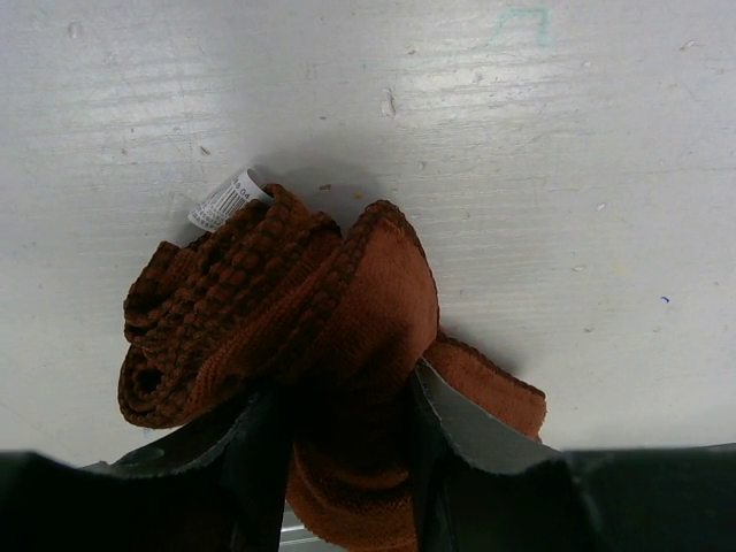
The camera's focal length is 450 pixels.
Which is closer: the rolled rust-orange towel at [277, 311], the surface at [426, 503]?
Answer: The surface at [426, 503] is nearer.
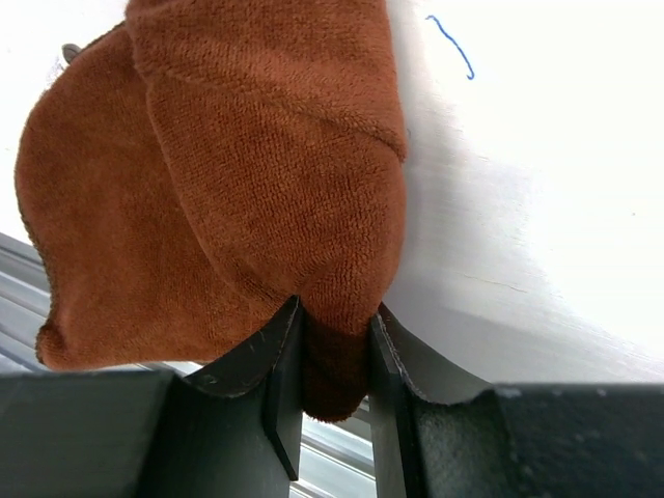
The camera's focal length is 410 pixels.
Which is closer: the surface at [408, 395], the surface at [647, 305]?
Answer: The surface at [408, 395] is nearer.
